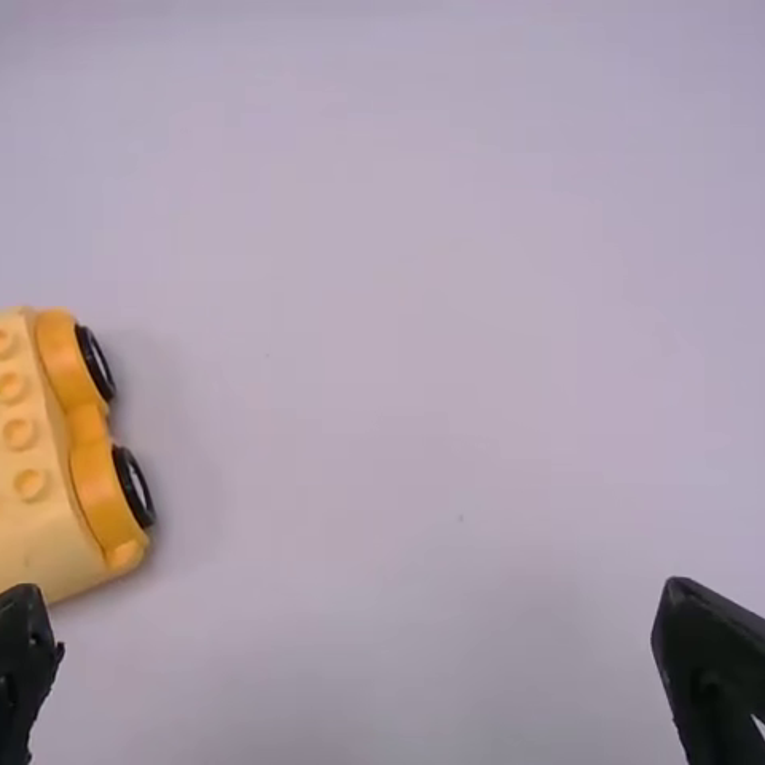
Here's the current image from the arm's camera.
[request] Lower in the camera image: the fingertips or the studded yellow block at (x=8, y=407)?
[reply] the fingertips
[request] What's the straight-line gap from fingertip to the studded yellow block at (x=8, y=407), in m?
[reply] 0.131
